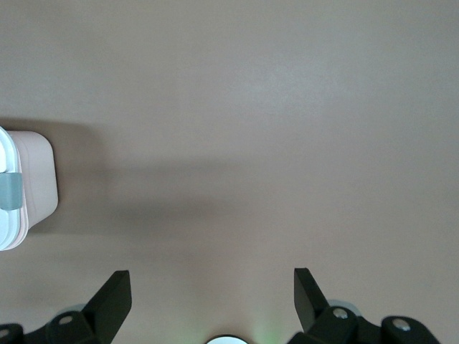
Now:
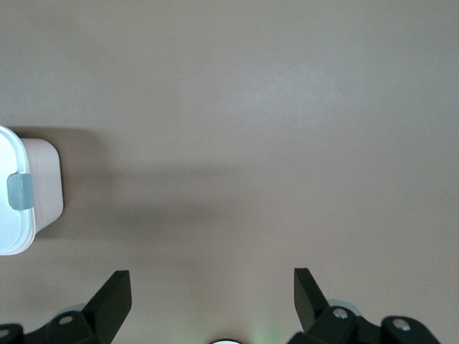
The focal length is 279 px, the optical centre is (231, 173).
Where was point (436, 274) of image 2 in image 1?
[441, 270]
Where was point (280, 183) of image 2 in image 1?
[281, 177]
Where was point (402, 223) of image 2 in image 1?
[407, 217]
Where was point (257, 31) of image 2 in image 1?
[257, 19]
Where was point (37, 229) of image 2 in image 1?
[30, 225]
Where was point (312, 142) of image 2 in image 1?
[314, 135]
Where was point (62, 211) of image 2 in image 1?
[56, 205]
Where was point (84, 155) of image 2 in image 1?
[79, 149]
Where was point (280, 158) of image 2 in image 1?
[281, 150]
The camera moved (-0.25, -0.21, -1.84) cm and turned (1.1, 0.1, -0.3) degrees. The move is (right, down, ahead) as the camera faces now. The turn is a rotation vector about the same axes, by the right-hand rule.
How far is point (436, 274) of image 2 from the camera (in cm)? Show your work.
Same point in image 1: (441, 270)
Lens distortion: small
With the camera's turn undone = (441, 270) rotated by (-1.1, -0.1, 0.3) degrees = (441, 277)
Parallax in x = 441 - 436 = 5 px, too small to triangulate
Depth by eye: about 65.0 cm
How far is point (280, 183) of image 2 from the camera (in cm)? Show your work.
Same point in image 1: (281, 177)
Lens distortion: small
With the camera's turn undone = (281, 177) rotated by (-1.1, -0.1, 0.3) degrees = (280, 183)
Parallax in x = 280 - 280 = 0 px, too small to triangulate
Depth by eye: about 62.6 cm
